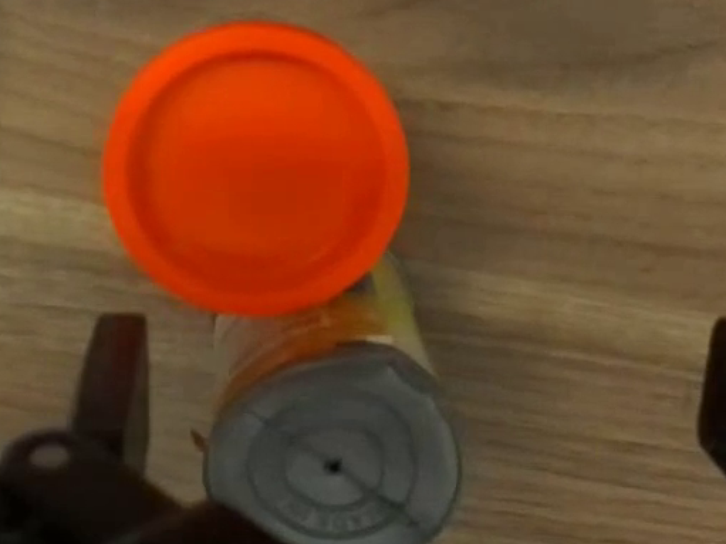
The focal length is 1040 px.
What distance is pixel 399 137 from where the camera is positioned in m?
0.173

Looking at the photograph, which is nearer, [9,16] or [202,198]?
[202,198]

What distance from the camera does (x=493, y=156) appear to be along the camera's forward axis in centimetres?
23.2

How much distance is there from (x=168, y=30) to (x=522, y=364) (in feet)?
0.369

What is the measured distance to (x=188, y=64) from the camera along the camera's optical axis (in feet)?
0.538

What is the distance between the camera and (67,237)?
22.9 centimetres

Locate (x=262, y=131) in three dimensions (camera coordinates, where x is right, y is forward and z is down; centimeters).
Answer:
(-1.7, 17.1, -2.3)

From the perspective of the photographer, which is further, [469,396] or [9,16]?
[469,396]

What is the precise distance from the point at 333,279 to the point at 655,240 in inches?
3.71

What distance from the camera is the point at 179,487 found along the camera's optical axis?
257 millimetres

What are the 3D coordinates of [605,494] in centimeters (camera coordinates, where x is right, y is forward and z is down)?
(5.8, 26.8, 5.4)

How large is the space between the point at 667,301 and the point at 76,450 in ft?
0.553

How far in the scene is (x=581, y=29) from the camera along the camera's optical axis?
0.732ft

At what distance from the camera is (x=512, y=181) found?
23.4cm

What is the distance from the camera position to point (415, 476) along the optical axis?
7.13 inches

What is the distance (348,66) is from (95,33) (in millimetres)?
72

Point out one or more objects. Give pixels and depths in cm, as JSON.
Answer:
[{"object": "grey-capped jar", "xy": [333, 465], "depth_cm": 18.0}, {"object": "orange-capped tub", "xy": [256, 168], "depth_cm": 17.4}]
